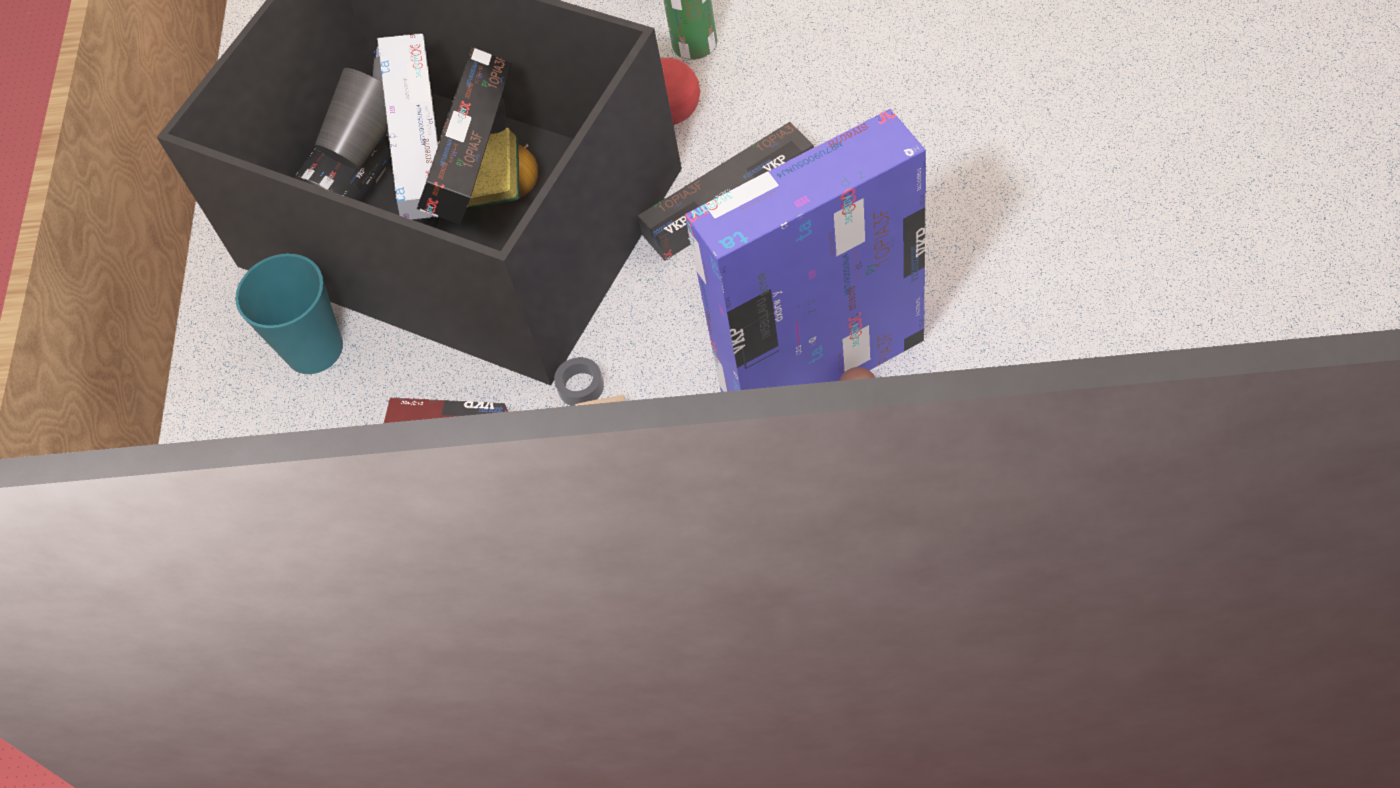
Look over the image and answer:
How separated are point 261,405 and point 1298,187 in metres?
1.095

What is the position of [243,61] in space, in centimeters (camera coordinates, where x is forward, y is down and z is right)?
(164.1, -34.0, -46.7)

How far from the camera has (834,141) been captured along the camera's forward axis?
1369mm

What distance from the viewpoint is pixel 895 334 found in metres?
1.571

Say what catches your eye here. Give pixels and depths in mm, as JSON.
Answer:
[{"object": "box", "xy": [817, 261], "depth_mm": 1400}]

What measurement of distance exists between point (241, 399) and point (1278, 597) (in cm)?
103.9

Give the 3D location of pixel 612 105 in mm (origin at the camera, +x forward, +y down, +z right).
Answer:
(1544, -278, -84)

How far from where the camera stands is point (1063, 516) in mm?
1042

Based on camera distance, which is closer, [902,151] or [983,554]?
[983,554]

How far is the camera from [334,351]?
5.468 ft

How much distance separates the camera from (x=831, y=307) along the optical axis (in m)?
1.471

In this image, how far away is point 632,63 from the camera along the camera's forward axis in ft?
5.096

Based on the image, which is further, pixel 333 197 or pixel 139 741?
pixel 333 197

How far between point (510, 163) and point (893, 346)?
1.462 ft

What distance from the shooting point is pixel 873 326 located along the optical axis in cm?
153.7

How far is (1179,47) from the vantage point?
176.7 cm

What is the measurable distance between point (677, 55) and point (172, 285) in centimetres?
67.1

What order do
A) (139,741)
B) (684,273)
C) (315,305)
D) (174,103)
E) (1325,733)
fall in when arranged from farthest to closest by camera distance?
1. (174,103)
2. (684,273)
3. (315,305)
4. (1325,733)
5. (139,741)
